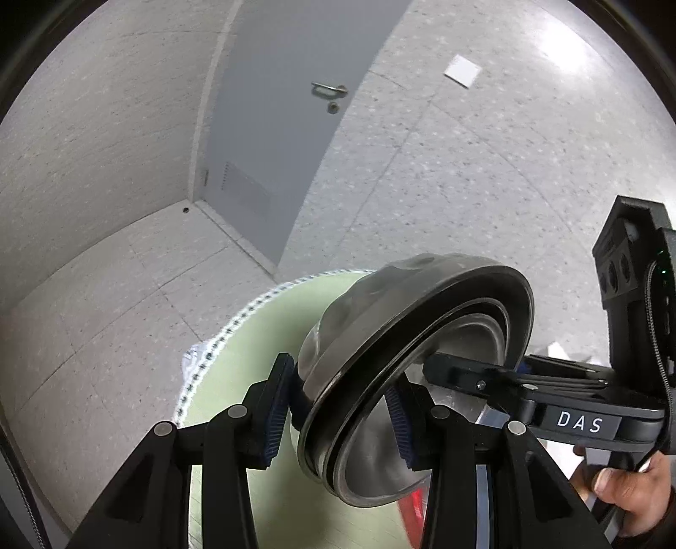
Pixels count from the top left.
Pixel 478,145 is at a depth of 49.4 centimeters.
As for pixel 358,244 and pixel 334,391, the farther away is pixel 358,244.
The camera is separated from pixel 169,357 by 89.9 centimeters.
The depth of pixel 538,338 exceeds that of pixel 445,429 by 68.1 centimeters.
